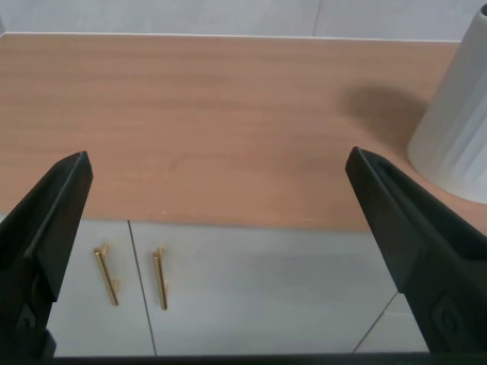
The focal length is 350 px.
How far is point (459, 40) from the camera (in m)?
0.84
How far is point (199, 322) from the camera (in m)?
0.66
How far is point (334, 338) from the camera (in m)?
0.66
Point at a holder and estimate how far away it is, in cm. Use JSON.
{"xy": [484, 109], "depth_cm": 37.8}
